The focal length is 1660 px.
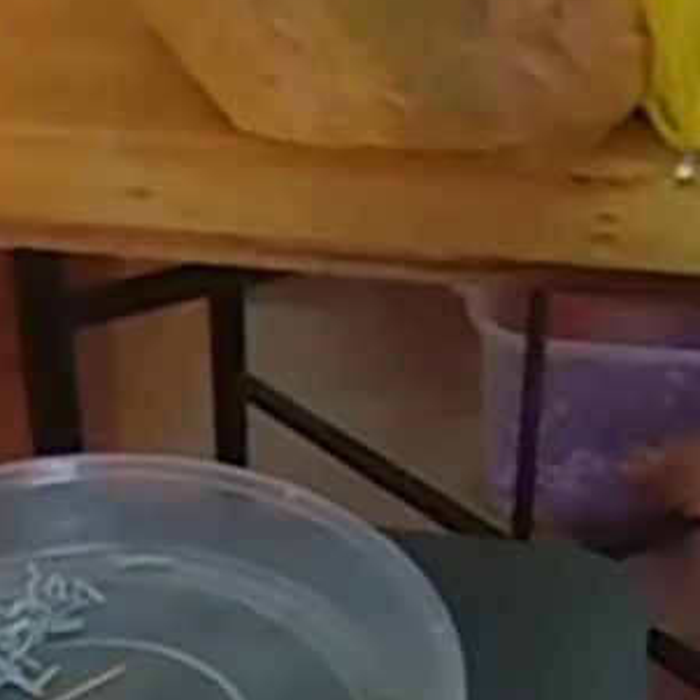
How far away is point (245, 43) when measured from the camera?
974mm

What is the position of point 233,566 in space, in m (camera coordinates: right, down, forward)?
(-0.043, 0.080, 0.607)

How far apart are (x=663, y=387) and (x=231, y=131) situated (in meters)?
1.023

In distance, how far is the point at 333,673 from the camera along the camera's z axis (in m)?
0.564

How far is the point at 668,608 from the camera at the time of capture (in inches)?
80.03

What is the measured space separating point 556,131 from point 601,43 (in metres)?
0.076

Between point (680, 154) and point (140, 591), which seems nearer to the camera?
point (140, 591)

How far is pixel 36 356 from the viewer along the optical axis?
1.201 metres

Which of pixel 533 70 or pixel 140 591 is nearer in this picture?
pixel 140 591

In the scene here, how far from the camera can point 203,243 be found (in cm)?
91.3

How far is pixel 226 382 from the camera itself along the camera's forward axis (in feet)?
5.967

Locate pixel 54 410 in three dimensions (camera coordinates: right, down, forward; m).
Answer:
(-0.222, 0.045, 1.236)

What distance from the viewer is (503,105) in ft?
3.015

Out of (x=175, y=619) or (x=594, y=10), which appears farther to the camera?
(x=594, y=10)

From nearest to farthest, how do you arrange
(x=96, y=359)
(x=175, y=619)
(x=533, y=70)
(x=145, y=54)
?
1. (x=175, y=619)
2. (x=533, y=70)
3. (x=145, y=54)
4. (x=96, y=359)

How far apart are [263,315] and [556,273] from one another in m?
1.072

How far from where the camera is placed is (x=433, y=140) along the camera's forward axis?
0.940m

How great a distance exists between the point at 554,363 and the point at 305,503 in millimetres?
1297

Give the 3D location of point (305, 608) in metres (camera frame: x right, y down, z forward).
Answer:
(-0.016, 0.093, 0.591)

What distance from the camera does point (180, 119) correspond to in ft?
3.365

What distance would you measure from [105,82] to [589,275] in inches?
14.24

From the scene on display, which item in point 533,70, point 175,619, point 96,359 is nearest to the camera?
point 175,619

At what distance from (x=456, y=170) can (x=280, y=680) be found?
0.427 m
